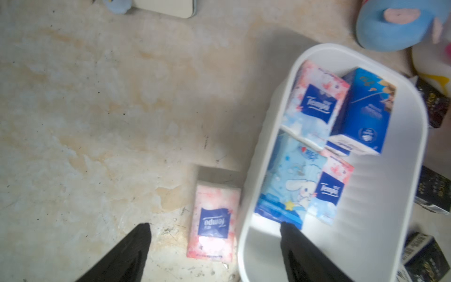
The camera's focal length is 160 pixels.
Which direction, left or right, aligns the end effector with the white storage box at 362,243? right
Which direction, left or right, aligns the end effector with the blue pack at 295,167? right
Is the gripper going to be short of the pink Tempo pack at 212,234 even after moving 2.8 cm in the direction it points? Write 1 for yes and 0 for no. 1
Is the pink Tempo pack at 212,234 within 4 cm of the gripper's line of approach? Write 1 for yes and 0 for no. 0
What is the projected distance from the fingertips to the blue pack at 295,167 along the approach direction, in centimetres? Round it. 6 cm
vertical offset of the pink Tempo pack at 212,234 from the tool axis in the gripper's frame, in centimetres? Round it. 7 cm down
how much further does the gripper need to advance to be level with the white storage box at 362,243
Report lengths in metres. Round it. 0.05 m
